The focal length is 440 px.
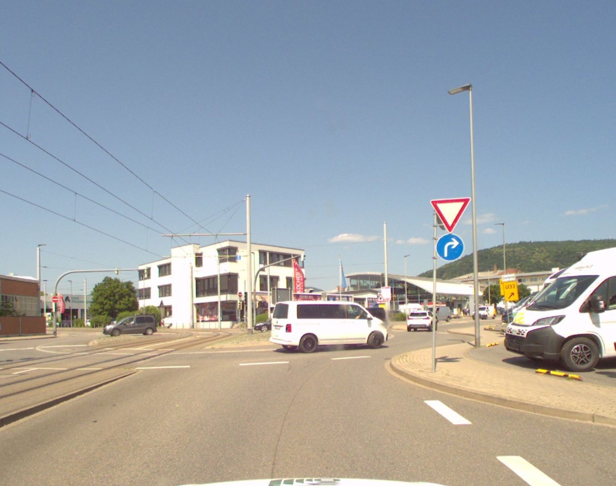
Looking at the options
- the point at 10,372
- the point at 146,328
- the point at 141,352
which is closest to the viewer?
the point at 10,372

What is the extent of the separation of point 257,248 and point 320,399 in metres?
54.7

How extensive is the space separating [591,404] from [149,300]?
7722cm

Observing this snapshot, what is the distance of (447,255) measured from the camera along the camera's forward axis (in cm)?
981

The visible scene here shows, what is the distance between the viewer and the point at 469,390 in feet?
24.5

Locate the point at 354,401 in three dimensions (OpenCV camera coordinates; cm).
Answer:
(78, 267, 719)

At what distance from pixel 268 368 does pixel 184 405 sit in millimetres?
5029

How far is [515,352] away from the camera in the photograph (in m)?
10.1

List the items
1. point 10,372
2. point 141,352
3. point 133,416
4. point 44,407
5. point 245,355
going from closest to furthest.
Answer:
point 133,416
point 44,407
point 10,372
point 245,355
point 141,352

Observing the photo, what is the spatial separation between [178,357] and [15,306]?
35487 millimetres

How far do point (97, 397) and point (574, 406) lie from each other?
26.4 ft

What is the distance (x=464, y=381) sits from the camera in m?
8.34

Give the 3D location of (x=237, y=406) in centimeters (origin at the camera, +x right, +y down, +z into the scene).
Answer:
(-118, 269, 703)

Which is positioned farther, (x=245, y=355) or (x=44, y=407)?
(x=245, y=355)

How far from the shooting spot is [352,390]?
823cm

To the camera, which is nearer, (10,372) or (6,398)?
(6,398)

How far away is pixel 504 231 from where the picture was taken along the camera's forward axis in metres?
40.6

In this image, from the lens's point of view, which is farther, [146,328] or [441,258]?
[146,328]

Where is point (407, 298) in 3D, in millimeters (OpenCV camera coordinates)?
(13782, 7851, 61526)

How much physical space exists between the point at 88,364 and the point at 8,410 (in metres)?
8.05

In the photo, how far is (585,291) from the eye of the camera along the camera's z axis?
9.18 m

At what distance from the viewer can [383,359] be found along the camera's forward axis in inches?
548

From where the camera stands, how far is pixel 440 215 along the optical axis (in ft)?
32.8
